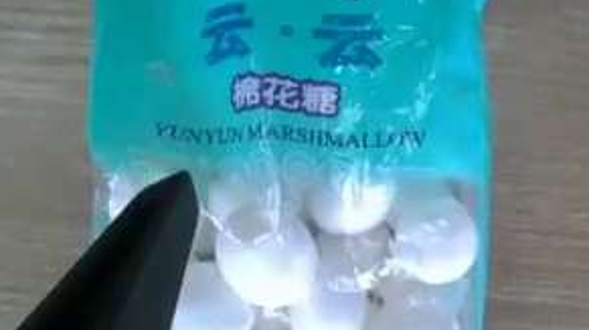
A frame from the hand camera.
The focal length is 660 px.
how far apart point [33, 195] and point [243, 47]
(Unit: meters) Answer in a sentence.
The straight-line distance between point [33, 195] and point [243, 47] is 0.103 m.

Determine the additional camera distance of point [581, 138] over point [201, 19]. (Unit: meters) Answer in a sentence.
Point [581, 138] is more remote from the camera than point [201, 19] by 0.031 m.

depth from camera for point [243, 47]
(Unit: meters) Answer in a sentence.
The estimated depth of point [243, 47] from the camera is 0.187 m.

